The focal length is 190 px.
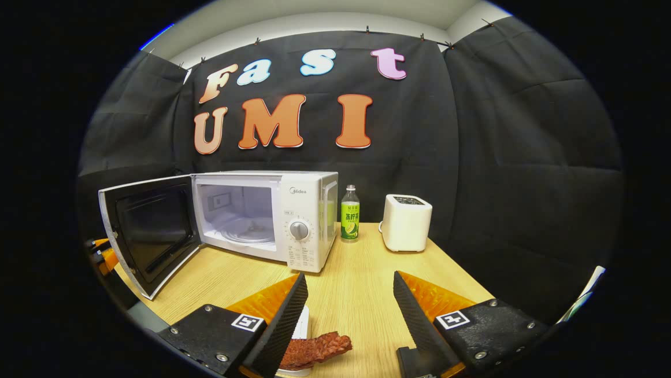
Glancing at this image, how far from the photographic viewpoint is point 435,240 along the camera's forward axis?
803mm

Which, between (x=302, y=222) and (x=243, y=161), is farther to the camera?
(x=243, y=161)

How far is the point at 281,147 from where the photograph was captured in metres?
0.817

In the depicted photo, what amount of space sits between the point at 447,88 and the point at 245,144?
110.2 cm

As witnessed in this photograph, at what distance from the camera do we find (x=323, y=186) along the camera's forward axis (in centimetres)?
39.8

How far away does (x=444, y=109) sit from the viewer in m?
0.714

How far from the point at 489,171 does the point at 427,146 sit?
0.326 m

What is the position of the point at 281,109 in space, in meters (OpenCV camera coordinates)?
(-0.267, -0.436, 0.787)

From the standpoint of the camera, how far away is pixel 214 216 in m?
0.529

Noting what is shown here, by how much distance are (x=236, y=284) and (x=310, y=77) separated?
3.232 ft

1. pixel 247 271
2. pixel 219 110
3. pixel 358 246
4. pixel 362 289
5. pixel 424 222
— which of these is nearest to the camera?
pixel 362 289

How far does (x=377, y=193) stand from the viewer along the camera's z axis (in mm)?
813

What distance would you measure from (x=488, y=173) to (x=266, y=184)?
83.6 cm

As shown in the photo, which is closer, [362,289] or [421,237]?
[362,289]

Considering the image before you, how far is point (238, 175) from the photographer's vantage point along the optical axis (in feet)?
1.349

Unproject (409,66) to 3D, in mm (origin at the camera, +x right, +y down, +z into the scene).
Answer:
(375, -746, 699)

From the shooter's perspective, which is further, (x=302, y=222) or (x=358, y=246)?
(x=358, y=246)

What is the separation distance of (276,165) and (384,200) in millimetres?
540

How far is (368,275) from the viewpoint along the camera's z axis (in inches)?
15.37

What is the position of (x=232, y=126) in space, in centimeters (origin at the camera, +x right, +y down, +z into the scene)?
(-54.8, -37.4, 80.1)

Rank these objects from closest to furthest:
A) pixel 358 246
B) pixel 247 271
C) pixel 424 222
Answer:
pixel 247 271, pixel 424 222, pixel 358 246

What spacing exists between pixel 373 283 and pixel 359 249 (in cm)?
18.4

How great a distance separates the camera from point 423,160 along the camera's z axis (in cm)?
76.8
